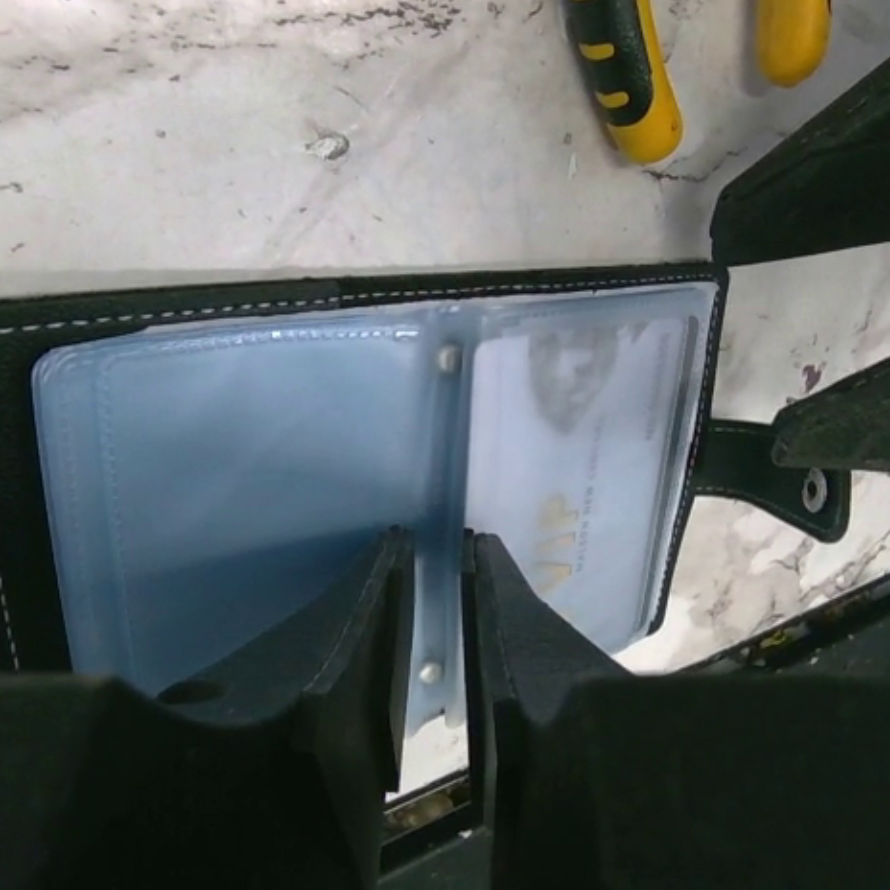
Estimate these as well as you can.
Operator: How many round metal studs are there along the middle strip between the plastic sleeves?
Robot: Two studs.
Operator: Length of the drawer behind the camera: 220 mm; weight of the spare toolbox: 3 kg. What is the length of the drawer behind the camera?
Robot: The drawer behind the camera is 220 mm long.
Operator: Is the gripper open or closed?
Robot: The gripper is nearly closed, with only a narrow gap between its fingertips.
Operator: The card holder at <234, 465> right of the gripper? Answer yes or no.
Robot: No
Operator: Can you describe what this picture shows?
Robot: A dark gripper reaches over an open card holder with clear plastic sleeves and a pale card inside, lying on a white marble-patterned surface near some yellow and dark green handles.
